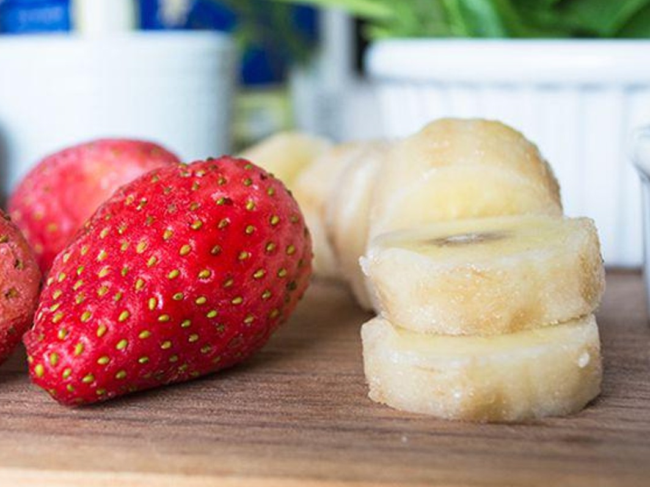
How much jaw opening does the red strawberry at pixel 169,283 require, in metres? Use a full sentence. Edge to edge, the red strawberry at pixel 169,283 spans 0.026 m.
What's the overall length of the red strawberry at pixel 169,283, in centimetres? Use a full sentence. Taking its longest dimension, the red strawberry at pixel 169,283 measures about 4.0 cm.
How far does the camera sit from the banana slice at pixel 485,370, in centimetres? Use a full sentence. Along the camera's viewing axis, the banana slice at pixel 485,370 is 20.9 cm out.
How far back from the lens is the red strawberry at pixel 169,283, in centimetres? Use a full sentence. The camera sees the red strawberry at pixel 169,283 at a depth of 21.4 cm.
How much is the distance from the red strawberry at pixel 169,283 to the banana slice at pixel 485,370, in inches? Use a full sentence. The real-world distance between the red strawberry at pixel 169,283 and the banana slice at pixel 485,370 is approximately 1.6 in.
